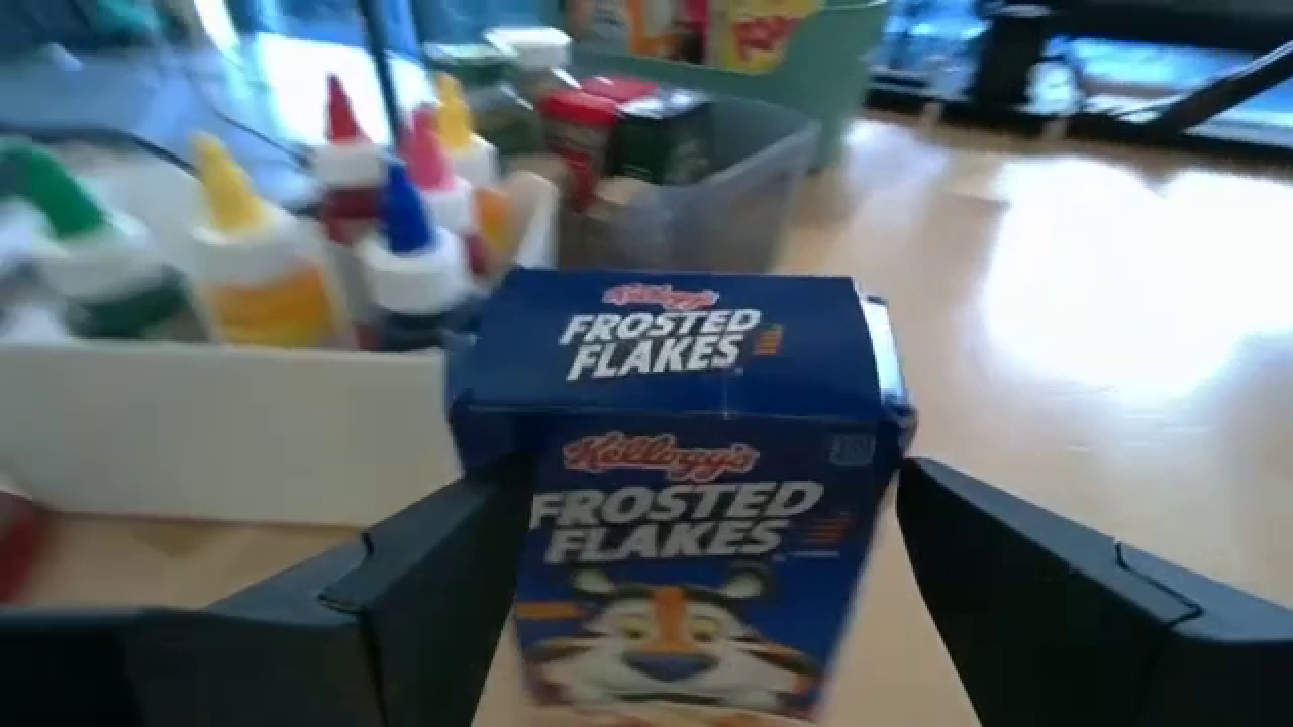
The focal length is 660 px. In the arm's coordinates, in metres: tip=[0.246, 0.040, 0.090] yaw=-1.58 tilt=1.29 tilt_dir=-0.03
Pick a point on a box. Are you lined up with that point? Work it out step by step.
Box: pixel (677, 485)
Spot straight below the gripper: (713, 483)
Error right in the image ≈ -0.006 m
Error up in the image ≈ 0.001 m
Image right, in the arm's axes = (cos(yaw), sin(yaw)) = (cos(-1.58), sin(-1.58)) = (-0.009, -1.000)
Image up, in the arm's axes = (-sin(yaw), cos(yaw)) = (1.000, -0.009)
Move = error right × image right + error up × image up = -0.006 × (-0.009, -1.000) + 0.001 × (1.000, -0.009) = (0.001, 0.006) m
Target = tip + move = (0.246, 0.040) + (0.001, 0.006) = (0.247, 0.046) m
Length of the move = √(0.001² + 0.006²) = 0.006 m
Lined up (within 0.02 m)? 0.006 < 0.02, so yes
